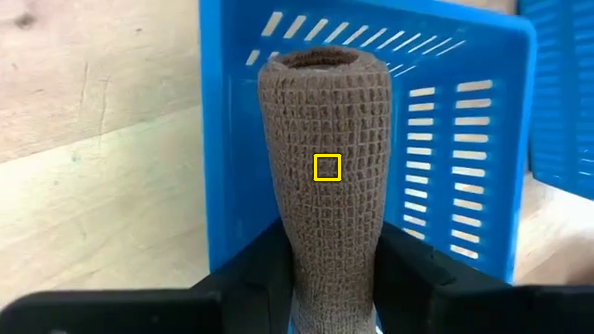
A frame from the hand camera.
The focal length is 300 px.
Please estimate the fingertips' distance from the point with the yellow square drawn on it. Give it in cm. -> 4.5 centimetres
